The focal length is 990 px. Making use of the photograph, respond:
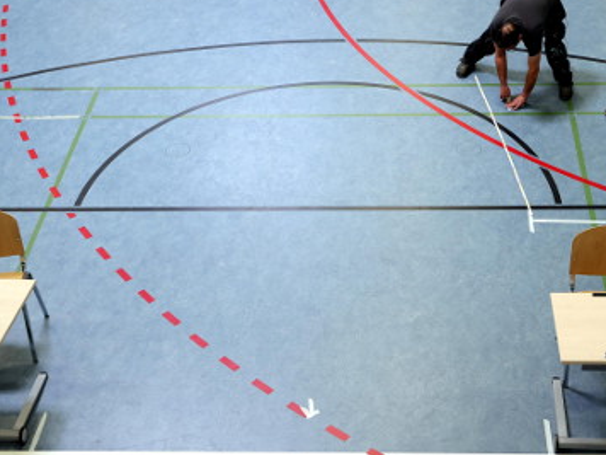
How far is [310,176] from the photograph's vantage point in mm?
7989

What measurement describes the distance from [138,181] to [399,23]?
124 inches

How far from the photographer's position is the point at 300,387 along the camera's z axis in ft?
20.8

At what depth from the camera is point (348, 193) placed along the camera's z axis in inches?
307

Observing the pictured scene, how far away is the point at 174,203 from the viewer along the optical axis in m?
7.84

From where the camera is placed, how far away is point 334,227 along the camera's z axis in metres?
7.51

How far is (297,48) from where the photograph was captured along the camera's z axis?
9.37m

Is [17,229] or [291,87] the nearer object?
[17,229]

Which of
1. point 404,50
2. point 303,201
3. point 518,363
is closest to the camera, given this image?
point 518,363

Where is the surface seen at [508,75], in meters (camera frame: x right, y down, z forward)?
(1.84, -1.36, 8.86)

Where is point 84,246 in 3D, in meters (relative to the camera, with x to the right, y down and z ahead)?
(-1.62, 0.14, 7.50)

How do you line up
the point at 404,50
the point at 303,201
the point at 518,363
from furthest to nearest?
the point at 404,50
the point at 303,201
the point at 518,363

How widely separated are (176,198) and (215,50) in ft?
6.96

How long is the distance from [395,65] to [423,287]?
2811mm

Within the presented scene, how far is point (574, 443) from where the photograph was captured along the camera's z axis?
574 cm

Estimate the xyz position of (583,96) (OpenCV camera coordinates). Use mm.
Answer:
(2432, -1140, 8540)

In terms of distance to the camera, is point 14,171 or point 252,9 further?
point 252,9

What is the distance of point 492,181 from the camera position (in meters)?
7.77

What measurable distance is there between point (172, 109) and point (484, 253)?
316cm

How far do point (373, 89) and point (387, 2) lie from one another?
149 cm

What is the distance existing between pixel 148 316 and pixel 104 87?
115 inches

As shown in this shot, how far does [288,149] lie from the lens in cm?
827

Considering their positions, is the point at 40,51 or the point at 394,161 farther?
the point at 40,51
